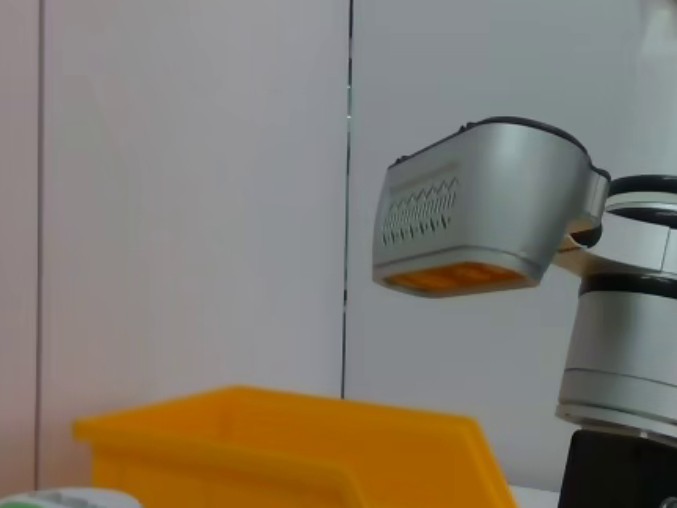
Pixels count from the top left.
Give the 3D distance separating the yellow bin at 313,489 and the spot at 358,324. (Unit: metres) Number only.
0.502
Using depth, how far is the spot at 505,309 from the spot at 234,469 in metres? Number only.
0.463
Kindly provide the distance between the spot at 349,209 and the spot at 112,73. (Unit: metres) Number only.
0.359
Can you measure the spot at 302,496 to the spot at 365,109 in metres? Number only.
0.555
quick q: the yellow bin at 313,489 farther from cam than the spot at 349,209?
Nope.
The spot at 112,73 or the spot at 234,469: which one is nearer the camera?
spot at 234,469
From where the camera is, is the spot at 365,109 the more distant one compared to the spot at 302,496?
Yep.
I want to know how far the spot at 505,309 is from the camera. (Unit: metres) Number only.
0.892
